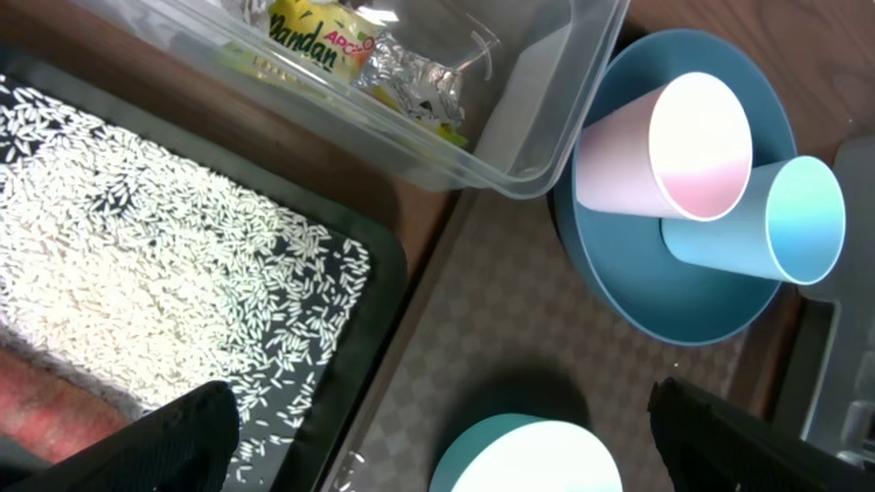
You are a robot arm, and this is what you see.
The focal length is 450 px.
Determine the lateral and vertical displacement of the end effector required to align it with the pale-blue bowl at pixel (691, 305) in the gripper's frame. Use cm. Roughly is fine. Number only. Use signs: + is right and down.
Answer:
(18, 10)
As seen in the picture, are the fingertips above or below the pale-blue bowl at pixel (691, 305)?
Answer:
below
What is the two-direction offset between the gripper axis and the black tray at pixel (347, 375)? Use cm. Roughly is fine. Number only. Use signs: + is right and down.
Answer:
(-5, 10)
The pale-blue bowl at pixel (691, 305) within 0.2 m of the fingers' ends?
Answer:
no
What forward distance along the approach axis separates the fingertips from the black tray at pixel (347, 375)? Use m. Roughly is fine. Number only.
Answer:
0.12
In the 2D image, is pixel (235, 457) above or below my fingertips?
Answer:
below
